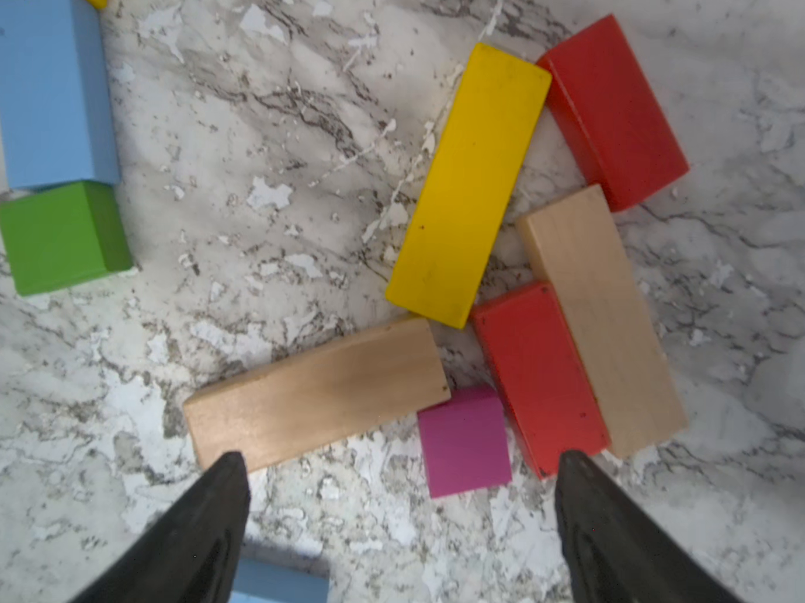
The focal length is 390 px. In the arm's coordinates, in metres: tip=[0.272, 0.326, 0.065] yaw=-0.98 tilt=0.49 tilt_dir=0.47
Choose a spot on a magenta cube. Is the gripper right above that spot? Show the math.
Magenta cube: at (464, 423)
Where the gripper would land: (385, 412)
Error right in the picture ≈ 0.027 m
Error up in the picture ≈ -0.004 m
Picture right, in the arm's axes = (cos(yaw), sin(yaw)) = (cos(-0.98), sin(-0.98)) = (0.557, -0.830)
Picture up, in the arm's axes = (-sin(yaw), cos(yaw)) = (0.830, 0.557)
Move = error right × picture right + error up × picture up = 0.027 × (0.557, -0.830) + (-0.004) × (0.830, 0.557) = (0.012, -0.025) m
Target = tip + move = (0.272, 0.326) + (0.012, -0.025) = (0.284, 0.301) m
Distance to move = √(0.012² + (-0.025)²) = 0.028 m
Lined up (within 0.02 m)? 0.028 ≥ 0.02, so no
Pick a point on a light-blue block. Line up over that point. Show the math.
Light-blue block: at (44, 24)
Where the gripper would land: (385, 412)
Error right in the picture ≈ -0.114 m
Error up in the picture ≈ 0.122 m
Picture right, in the arm's axes = (cos(yaw), sin(yaw)) = (cos(-0.98), sin(-0.98)) = (0.557, -0.830)
Picture up, in the arm's axes = (-sin(yaw), cos(yaw)) = (0.830, 0.557)
Move = error right × picture right + error up × picture up = -0.114 × (0.557, -0.830) + 0.122 × (0.830, 0.557) = (0.038, 0.163) m
Target = tip + move = (0.272, 0.326) + (0.038, 0.163) = (0.310, 0.489) m
Distance to move = √(0.038² + 0.163²) = 0.167 m
Lined up before moving (within 0.02 m)? 0.167 ≥ 0.02, so no
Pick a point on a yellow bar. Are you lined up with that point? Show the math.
Yellow bar: at (503, 90)
Where the gripper would land: (385, 412)
Error right in the picture ≈ 0.041 m
Error up in the picture ≈ 0.105 m
Picture right, in the arm's axes = (cos(yaw), sin(yaw)) = (cos(-0.98), sin(-0.98)) = (0.557, -0.830)
Picture up, in the arm's axes = (-sin(yaw), cos(yaw)) = (0.830, 0.557)
Move = error right × picture right + error up × picture up = 0.041 × (0.557, -0.830) + 0.105 × (0.830, 0.557) = (0.110, 0.024) m
Target = tip + move = (0.272, 0.326) + (0.110, 0.024) = (0.382, 0.350) m
Distance to move = √(0.110² + 0.024²) = 0.113 m
Lined up (within 0.02 m)? 0.113 ≥ 0.02, so no
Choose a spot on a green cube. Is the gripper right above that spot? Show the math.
Green cube: at (63, 229)
Where the gripper would land: (385, 412)
Error right in the picture ≈ -0.108 m
Error up in the picture ≈ 0.059 m
Picture right, in the arm's axes = (cos(yaw), sin(yaw)) = (cos(-0.98), sin(-0.98)) = (0.557, -0.830)
Picture up, in the arm's axes = (-sin(yaw), cos(yaw)) = (0.830, 0.557)
Move = error right × picture right + error up × picture up = -0.108 × (0.557, -0.830) + 0.059 × (0.830, 0.557) = (-0.011, 0.123) m
Target = tip + move = (0.272, 0.326) + (-0.011, 0.123) = (0.261, 0.449) m
Distance to move = √((-0.011)² + 0.123²) = 0.123 m
Lined up (within 0.02 m)? 0.123 ≥ 0.02, so no
